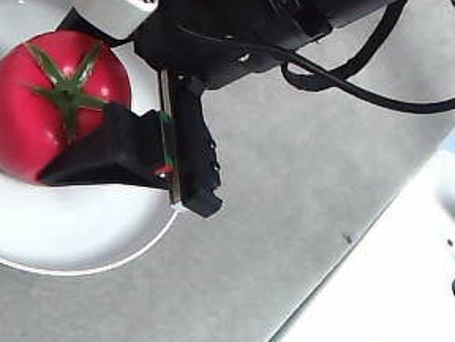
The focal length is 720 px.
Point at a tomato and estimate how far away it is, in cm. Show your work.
Position in the image: (48, 89)
Opposite edges: (10, 52), (77, 136)
Apparent size = sqrt((77 - 10)^2 + (136 - 52)^2) = 107 px
True size ≈ 5.5 cm
Depth = focal length * true size / apparent size = 720 * 5.5 / 107 = 37.0 cm
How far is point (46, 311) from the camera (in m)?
0.379
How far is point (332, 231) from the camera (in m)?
0.495
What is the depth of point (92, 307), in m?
0.392
